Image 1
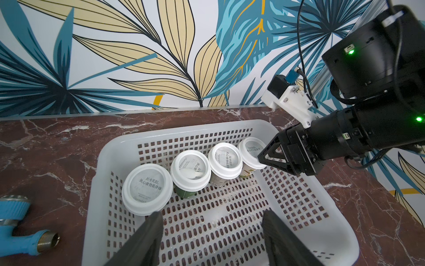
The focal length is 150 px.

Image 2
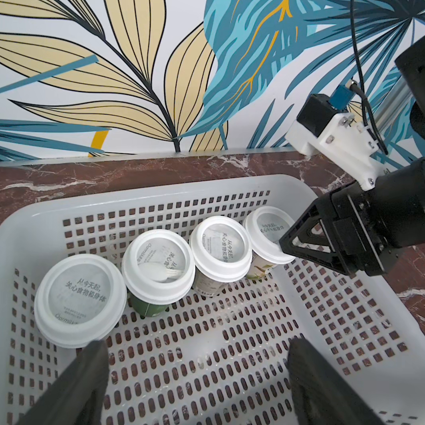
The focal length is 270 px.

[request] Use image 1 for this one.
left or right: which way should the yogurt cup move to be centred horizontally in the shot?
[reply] right
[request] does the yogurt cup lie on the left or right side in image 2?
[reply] left
